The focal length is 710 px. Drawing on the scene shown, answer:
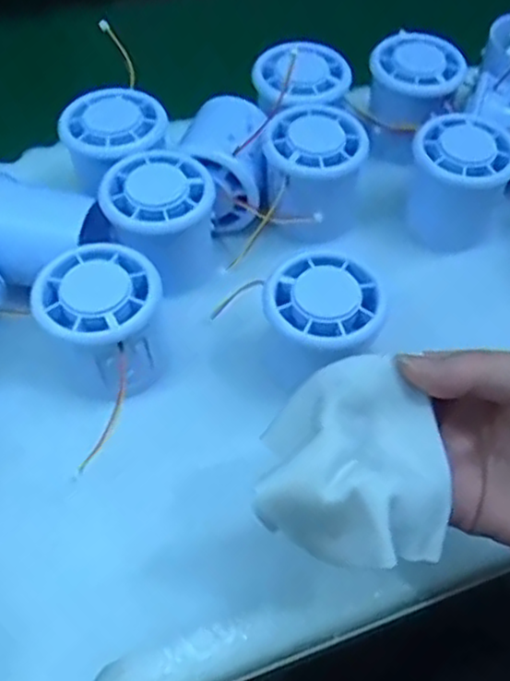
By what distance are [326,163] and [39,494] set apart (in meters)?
0.22

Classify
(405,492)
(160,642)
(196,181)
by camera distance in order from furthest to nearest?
(196,181) > (160,642) > (405,492)

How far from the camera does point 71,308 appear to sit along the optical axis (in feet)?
1.04

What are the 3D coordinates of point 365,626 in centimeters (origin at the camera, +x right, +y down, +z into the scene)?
(4.7, 12.3, 29.9)

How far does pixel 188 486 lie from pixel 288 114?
208 millimetres

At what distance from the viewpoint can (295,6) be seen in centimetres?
117.7

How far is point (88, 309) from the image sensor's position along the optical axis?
0.32 meters

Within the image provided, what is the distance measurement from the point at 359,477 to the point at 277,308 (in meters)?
0.12

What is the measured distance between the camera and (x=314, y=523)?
8.74 inches

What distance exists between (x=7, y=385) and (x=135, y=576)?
0.395 feet

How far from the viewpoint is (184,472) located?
0.34 metres

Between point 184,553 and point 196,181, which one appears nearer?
point 184,553

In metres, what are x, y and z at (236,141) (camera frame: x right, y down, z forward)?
(-0.010, -0.108, 0.393)

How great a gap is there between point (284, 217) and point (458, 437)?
0.18 m

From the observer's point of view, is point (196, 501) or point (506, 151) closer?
point (196, 501)

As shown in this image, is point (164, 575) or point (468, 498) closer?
point (468, 498)

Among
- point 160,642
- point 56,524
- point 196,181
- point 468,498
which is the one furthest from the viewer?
point 196,181

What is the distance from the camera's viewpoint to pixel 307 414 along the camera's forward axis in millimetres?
233

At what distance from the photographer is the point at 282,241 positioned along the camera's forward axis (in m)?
0.41

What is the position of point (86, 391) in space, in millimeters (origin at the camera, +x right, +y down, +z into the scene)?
(-84, 26, 359)

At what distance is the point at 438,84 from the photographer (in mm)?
414

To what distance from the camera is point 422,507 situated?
0.22m

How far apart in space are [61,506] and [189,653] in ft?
0.30
